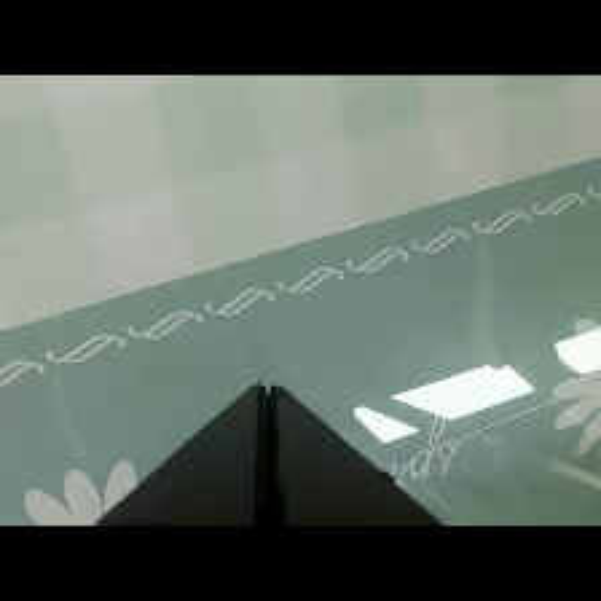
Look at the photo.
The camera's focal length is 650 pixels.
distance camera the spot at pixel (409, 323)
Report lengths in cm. about 32.6 cm
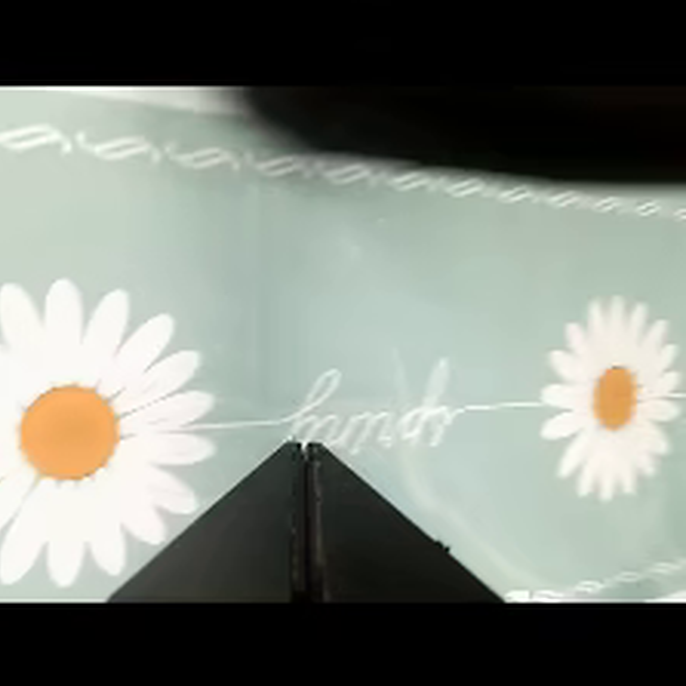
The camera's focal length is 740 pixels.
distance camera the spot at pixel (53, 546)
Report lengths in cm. about 28.4 cm
